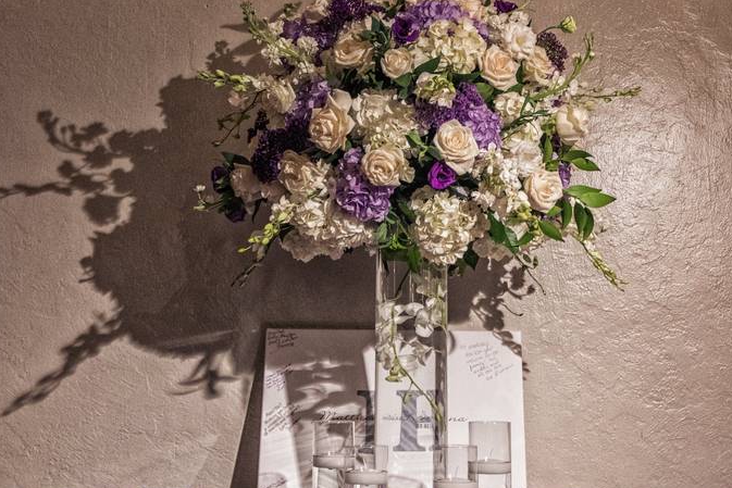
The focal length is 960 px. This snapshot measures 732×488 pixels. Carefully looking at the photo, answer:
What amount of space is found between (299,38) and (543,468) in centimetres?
96

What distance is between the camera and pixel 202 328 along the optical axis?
6.39 ft

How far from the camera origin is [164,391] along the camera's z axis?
1.93 meters

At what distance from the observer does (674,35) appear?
197 centimetres

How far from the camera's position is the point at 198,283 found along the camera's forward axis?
6.43ft

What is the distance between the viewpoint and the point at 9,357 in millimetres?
1960

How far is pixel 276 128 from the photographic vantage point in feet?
5.15

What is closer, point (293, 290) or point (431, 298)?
point (431, 298)

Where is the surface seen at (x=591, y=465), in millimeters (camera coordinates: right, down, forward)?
(446, 440, 1886)

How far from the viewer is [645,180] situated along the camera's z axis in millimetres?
1951

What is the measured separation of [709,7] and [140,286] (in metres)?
1.31

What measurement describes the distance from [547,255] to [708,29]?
587 millimetres

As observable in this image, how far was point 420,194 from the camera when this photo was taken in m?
1.48

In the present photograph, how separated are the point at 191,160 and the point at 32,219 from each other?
34 cm

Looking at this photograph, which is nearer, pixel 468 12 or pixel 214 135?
pixel 468 12

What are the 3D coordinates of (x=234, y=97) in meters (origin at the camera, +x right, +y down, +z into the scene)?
(-0.23, -0.26, 1.69)

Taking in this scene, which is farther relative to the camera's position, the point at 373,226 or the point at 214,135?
the point at 214,135

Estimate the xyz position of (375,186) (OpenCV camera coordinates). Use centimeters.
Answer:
(1, -9, 144)

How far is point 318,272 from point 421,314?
0.44m

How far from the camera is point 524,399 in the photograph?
1.91 metres

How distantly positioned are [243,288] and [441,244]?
0.63 m
